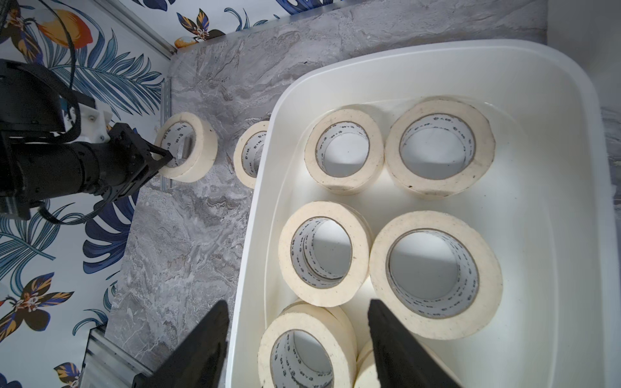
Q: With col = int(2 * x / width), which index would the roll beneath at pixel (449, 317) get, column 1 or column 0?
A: column 1
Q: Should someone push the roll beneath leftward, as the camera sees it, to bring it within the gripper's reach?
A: yes
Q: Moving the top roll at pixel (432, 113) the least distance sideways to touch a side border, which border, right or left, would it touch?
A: right
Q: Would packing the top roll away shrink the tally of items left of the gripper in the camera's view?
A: no
